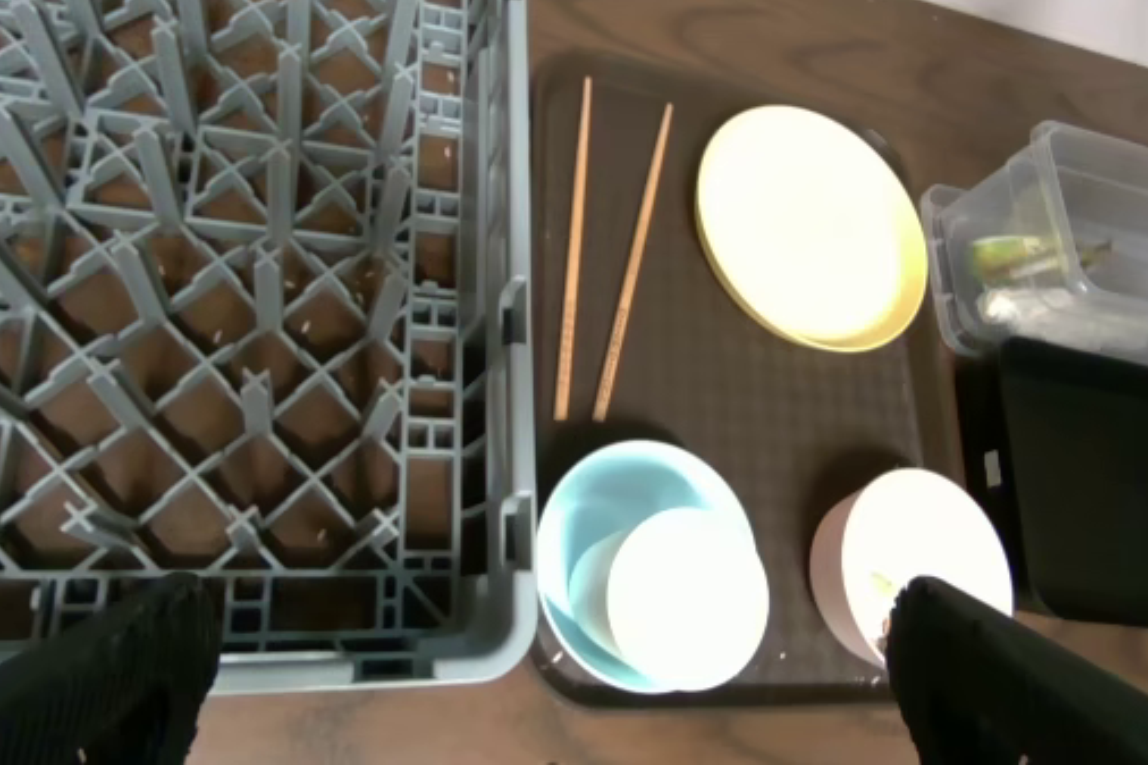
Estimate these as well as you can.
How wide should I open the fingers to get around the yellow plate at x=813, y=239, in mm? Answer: It's about 185 mm across.
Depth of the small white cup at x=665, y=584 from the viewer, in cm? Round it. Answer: The depth is 32 cm.
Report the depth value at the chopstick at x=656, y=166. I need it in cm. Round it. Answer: That's 50 cm.
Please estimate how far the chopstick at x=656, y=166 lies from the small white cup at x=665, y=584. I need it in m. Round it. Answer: Just about 0.29 m.
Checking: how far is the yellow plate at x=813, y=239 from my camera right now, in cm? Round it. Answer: 52 cm.
